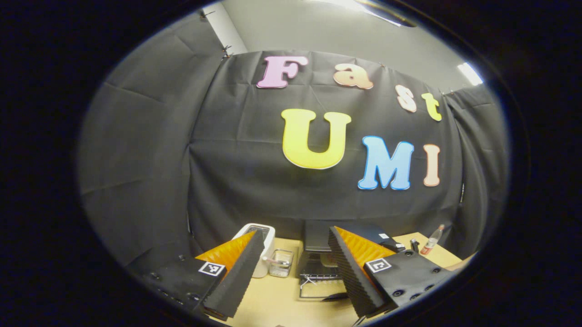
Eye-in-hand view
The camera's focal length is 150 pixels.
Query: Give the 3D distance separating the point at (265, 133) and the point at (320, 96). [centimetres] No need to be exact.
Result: Roughly 38 centimetres.
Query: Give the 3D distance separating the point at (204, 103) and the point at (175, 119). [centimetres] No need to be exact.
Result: Roughly 26 centimetres.
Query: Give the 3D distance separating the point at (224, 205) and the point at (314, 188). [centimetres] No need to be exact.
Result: Roughly 48 centimetres.
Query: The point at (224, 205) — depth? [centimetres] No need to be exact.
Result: Roughly 69 centimetres.
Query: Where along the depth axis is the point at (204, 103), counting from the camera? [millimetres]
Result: Roughly 674 millimetres.
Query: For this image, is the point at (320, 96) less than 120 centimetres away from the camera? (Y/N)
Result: Y.
